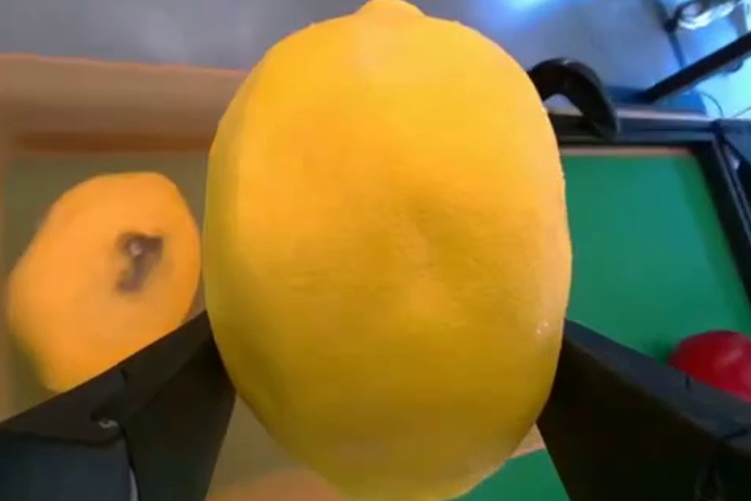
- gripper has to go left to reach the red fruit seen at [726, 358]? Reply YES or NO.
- NO.
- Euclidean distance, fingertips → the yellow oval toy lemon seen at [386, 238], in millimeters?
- 41 mm.
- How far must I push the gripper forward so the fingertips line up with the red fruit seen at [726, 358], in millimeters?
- 195 mm.
